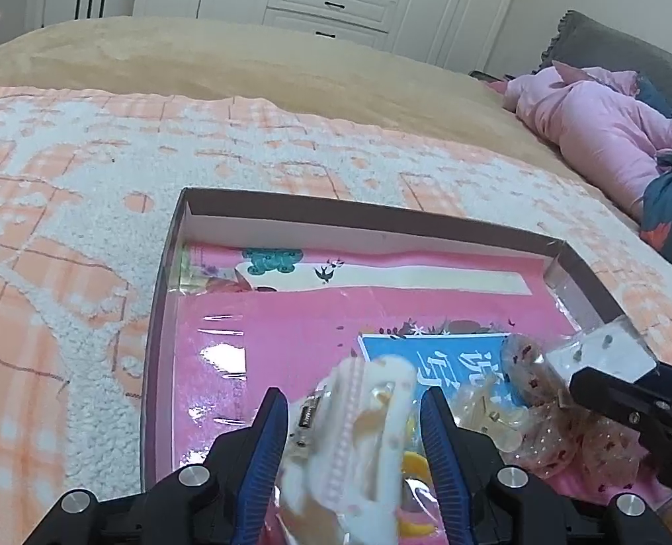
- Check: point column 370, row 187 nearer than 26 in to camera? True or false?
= True.
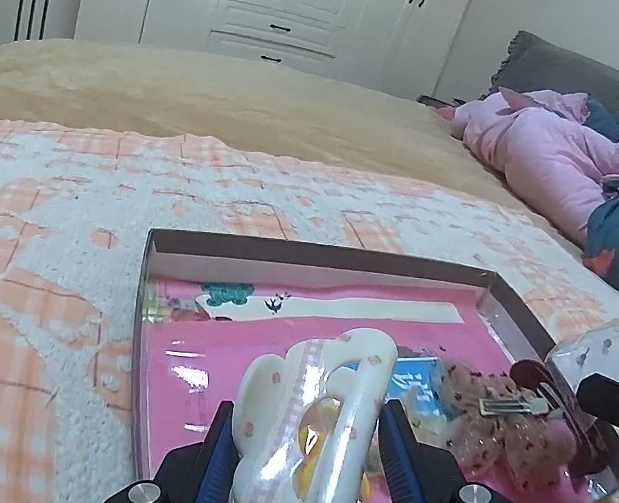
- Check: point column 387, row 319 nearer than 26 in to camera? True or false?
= True.
